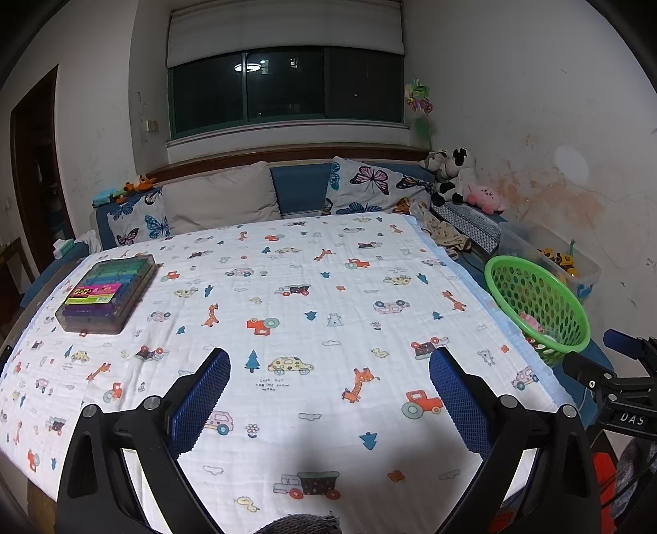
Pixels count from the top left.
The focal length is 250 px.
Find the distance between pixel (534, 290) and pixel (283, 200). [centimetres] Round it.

About 120 cm

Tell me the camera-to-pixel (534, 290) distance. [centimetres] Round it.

About 44 cm

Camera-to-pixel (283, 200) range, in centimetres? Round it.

About 129 cm

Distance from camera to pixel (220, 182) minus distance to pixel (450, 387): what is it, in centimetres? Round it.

About 101 cm

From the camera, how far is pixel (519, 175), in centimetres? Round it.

About 90 cm

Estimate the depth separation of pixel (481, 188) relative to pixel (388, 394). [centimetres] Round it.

About 86 cm

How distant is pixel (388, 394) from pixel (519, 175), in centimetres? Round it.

About 127 cm

